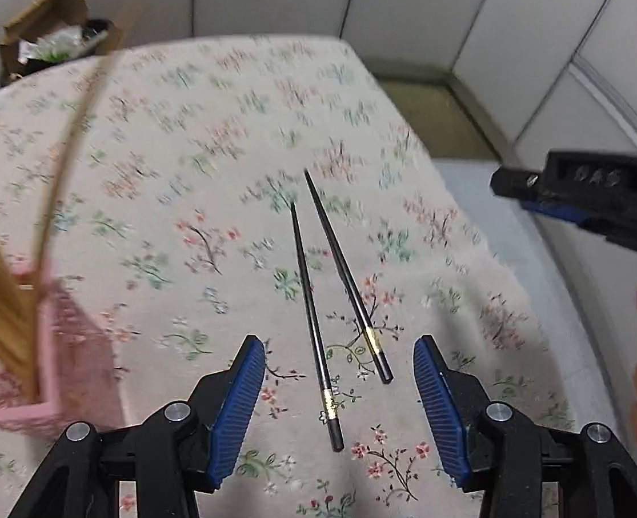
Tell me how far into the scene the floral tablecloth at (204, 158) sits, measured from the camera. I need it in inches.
12.2 in

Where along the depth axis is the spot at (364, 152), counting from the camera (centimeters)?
34.7 cm

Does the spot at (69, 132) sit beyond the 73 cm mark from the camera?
no

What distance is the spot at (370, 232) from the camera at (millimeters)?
299 mm

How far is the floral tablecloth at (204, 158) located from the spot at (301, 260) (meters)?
0.140 m

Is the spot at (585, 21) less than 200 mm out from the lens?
no

